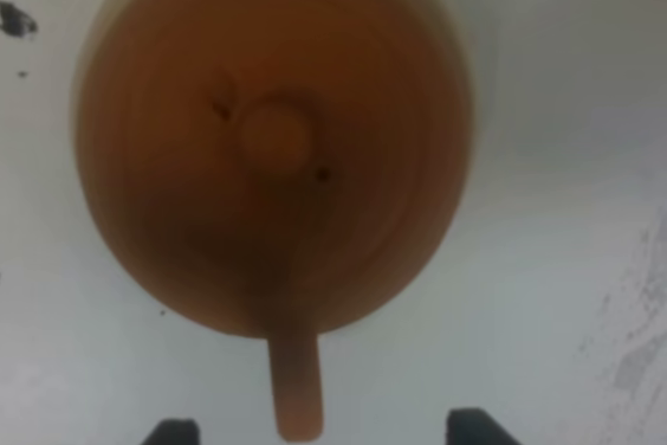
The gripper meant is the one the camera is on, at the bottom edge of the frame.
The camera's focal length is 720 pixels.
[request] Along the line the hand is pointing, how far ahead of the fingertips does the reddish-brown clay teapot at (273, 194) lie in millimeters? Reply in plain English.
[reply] Depth-wise, along the approach, the reddish-brown clay teapot at (273, 194) lies in front of the fingers by 45 millimetres.
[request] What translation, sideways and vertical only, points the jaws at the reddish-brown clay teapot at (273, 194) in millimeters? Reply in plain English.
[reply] Depth aside, aligning with the reddish-brown clay teapot at (273, 194) needs a move of 5 millimetres left and 29 millimetres up.
